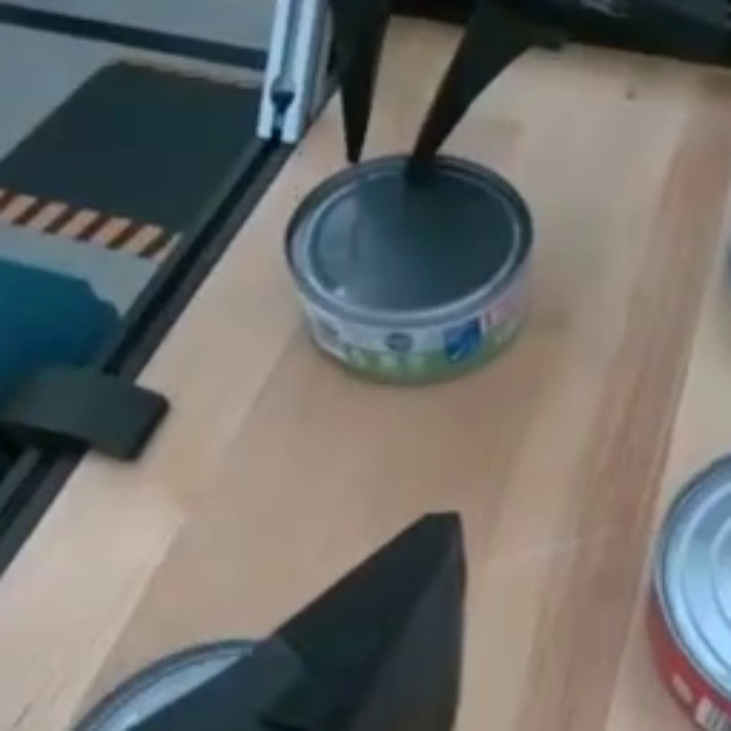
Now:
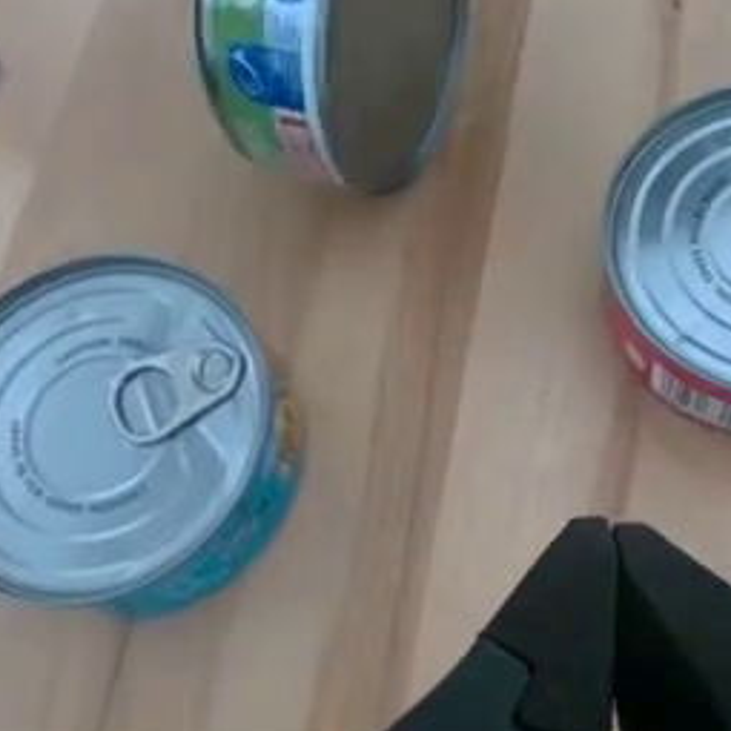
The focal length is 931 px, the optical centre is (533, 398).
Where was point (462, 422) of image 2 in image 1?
out of view
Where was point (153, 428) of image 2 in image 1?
out of view
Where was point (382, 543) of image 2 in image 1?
out of view
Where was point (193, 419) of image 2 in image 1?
out of view
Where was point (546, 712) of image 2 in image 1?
on the gripper
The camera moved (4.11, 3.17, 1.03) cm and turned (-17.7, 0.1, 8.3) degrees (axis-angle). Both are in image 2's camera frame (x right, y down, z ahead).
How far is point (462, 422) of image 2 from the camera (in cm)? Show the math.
Match in image 1: out of view, so can't triangulate
Estimated depth ≈ 24.3 cm
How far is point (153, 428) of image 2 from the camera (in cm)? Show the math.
Match in image 1: out of view, so can't triangulate
Estimated depth ≈ 21.5 cm
